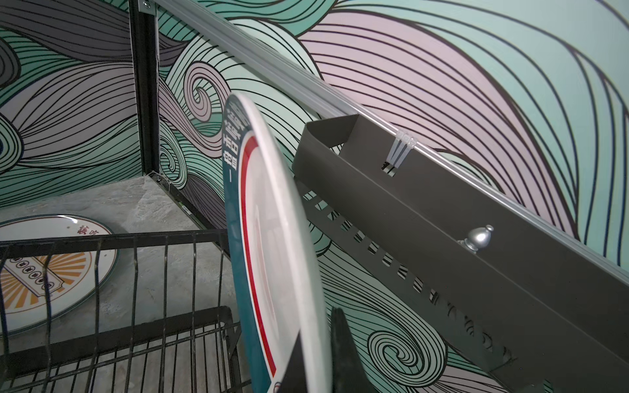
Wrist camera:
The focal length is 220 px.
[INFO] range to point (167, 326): 31.7 centimetres.
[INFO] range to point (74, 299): 32.9 centimetres.
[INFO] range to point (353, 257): 16.6 centimetres.
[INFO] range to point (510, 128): 22.1 centimetres.
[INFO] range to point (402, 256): 14.7 centimetres.
